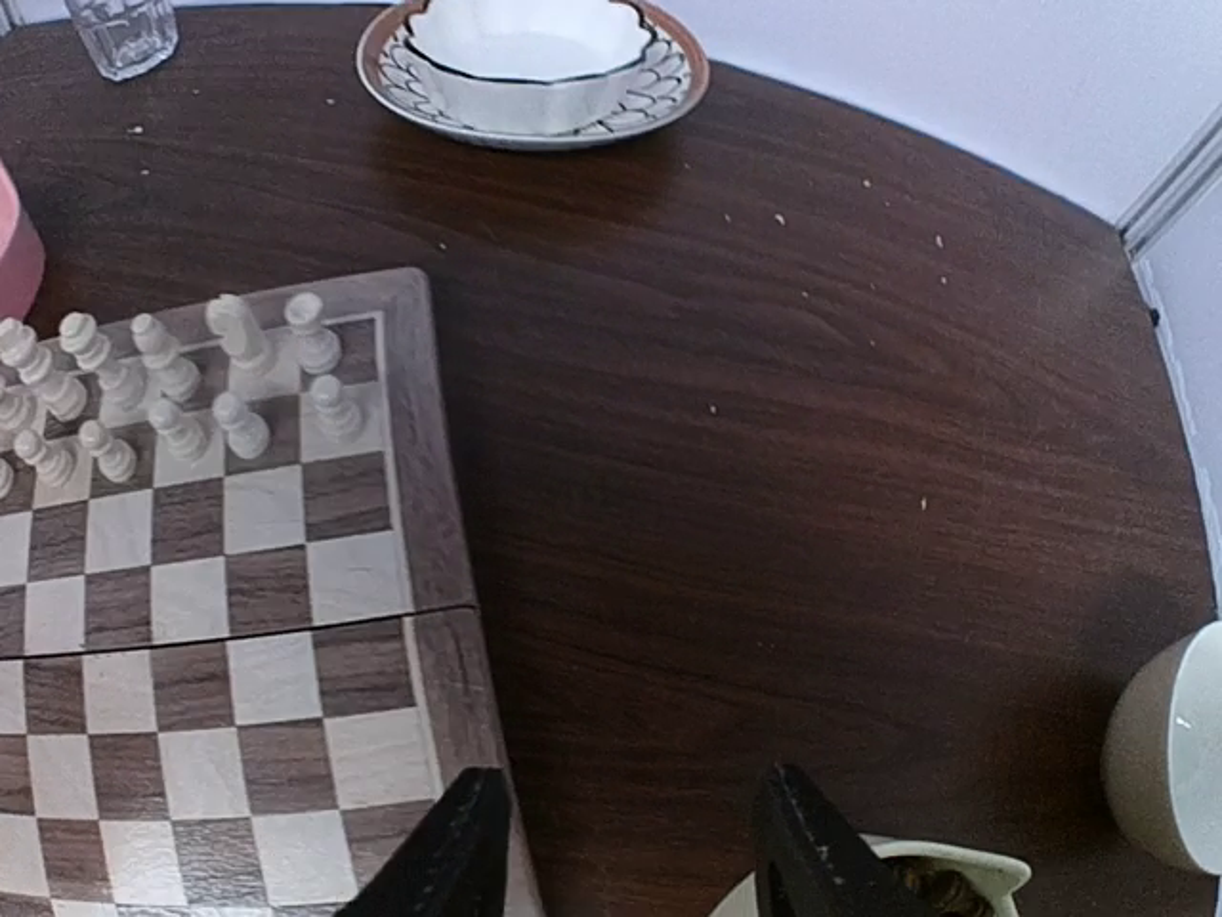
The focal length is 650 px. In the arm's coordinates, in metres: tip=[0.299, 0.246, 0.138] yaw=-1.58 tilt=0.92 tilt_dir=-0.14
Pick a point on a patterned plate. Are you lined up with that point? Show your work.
Patterned plate: pixel (673, 85)
Where the gripper would land if lowered vertically: (571, 786)
Offset right in the picture ~ 0.043 m
Offset up in the picture ~ 0.340 m
Picture right, in the arm's axes = (cos(yaw), sin(yaw)) = (cos(-1.58), sin(-1.58)) = (-0.009, -1.000)
Picture up, in the arm's axes = (-sin(yaw), cos(yaw)) = (1.000, -0.009)
Move = offset right * picture right + offset up * picture up = 0.043 * (-0.009, -1.000) + 0.340 * (1.000, -0.009) = (0.340, -0.046) m
Target = tip + move = (0.299, 0.246) + (0.340, -0.046) = (0.639, 0.200) m
Distance to move = sqrt(0.340**2 + (-0.046)**2) = 0.343 m
Lined up (within 0.02 m)? 0.343 >= 0.02, so no
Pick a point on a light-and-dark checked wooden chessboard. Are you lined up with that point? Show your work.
Light-and-dark checked wooden chessboard: pixel (249, 688)
Where the gripper would land if lowered vertically: (571, 786)
Offset right in the picture ~ -0.106 m
Offset up in the picture ~ 0.022 m
Picture right, in the arm's axes = (cos(yaw), sin(yaw)) = (cos(-1.58), sin(-1.58)) = (-0.009, -1.000)
Picture up, in the arm's axes = (-sin(yaw), cos(yaw)) = (1.000, -0.009)
Move = offset right * picture right + offset up * picture up = -0.106 * (-0.009, -1.000) + 0.022 * (1.000, -0.009) = (0.023, 0.106) m
Target = tip + move = (0.299, 0.246) + (0.023, 0.106) = (0.322, 0.352) m
Distance to move = sqrt(0.023**2 + 0.106**2) = 0.108 m
Lined up (within 0.02 m)? 0.108 >= 0.02, so no
